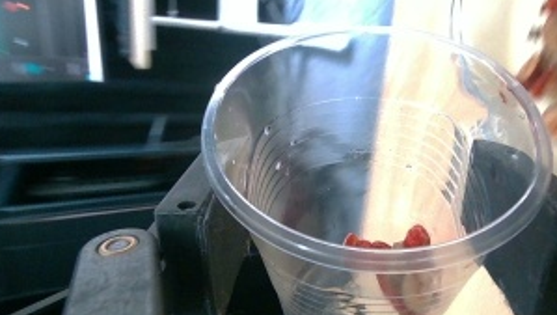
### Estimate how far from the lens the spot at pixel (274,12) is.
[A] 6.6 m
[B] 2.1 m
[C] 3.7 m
B

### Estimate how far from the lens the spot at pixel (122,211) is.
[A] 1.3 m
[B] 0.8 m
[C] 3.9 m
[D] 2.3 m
A

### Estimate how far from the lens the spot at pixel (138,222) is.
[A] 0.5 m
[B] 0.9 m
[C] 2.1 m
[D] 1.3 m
D

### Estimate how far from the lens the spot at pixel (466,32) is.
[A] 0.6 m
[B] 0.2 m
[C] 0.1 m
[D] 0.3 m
B

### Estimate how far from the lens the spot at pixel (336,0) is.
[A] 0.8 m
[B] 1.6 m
B

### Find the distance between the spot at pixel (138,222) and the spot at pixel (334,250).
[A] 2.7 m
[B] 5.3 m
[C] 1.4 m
C

